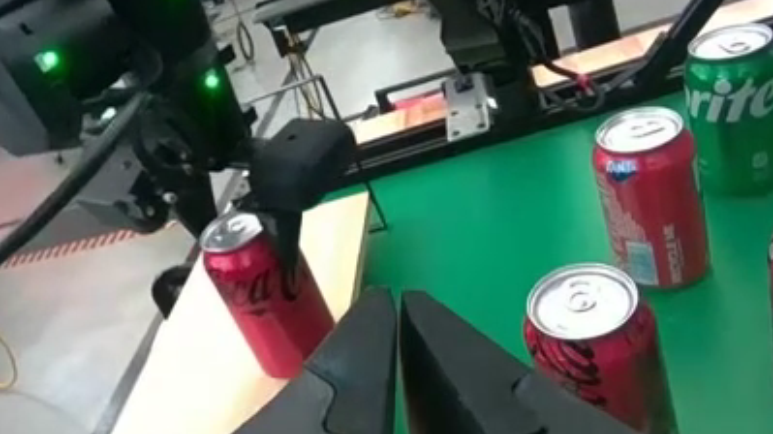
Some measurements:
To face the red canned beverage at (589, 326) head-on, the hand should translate 110 millimetres right and 103 millimetres down.
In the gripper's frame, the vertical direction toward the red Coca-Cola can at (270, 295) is down.
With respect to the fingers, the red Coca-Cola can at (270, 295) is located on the left.
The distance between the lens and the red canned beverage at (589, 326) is 302 millimetres.
